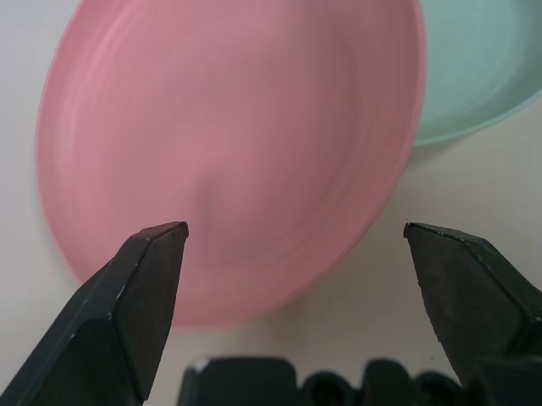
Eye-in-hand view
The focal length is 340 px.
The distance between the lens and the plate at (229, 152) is 15 cm.
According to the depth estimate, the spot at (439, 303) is 9 cm from the camera.
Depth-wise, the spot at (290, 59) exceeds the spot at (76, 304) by 9 cm.
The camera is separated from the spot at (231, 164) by 15 cm.
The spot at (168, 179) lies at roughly 16 cm from the camera.
